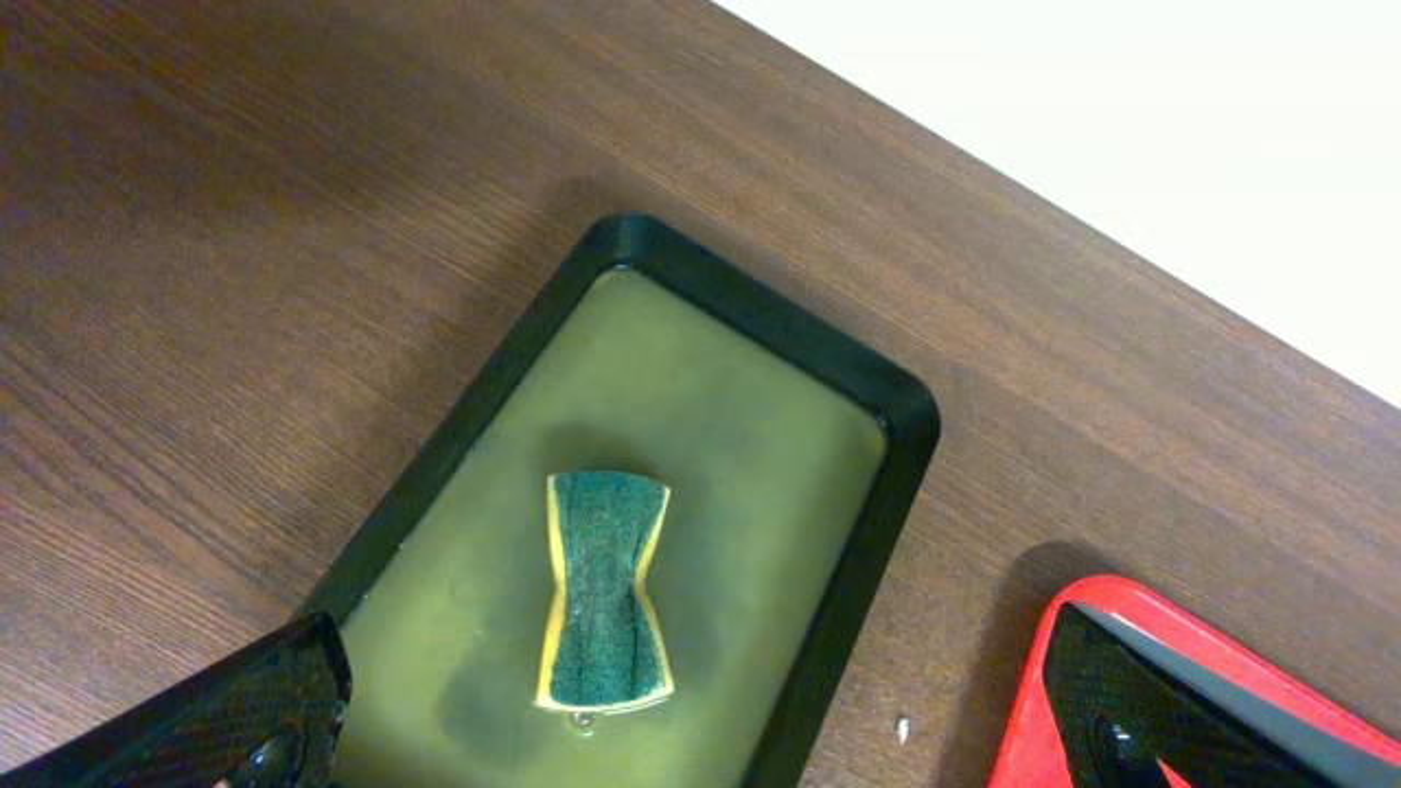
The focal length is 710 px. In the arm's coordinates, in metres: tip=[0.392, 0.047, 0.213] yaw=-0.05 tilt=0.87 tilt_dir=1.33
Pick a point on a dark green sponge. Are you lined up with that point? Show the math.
Dark green sponge: pixel (605, 670)
Spot straight below the gripper: (583, 672)
Error right in the image ≈ 0.008 m
Error up in the image ≈ 0.001 m
Image right, in the arm's axes = (cos(yaw), sin(yaw)) = (cos(-0.05), sin(-0.05)) = (0.999, -0.050)
Image up, in the arm's axes = (-sin(yaw), cos(yaw)) = (0.050, 0.999)
Move = error right * image right + error up * image up = 0.008 * (0.999, -0.050) + 0.001 * (0.050, 0.999) = (0.008, 0.001) m
Goal = tip + move = (0.392, 0.047) + (0.008, 0.001) = (0.400, 0.048) m
Distance to move = sqrt(0.008^2 + 0.001^2) = 0.008 m
Lined up (within 0.02 m)? 0.008 < 0.02, so yes
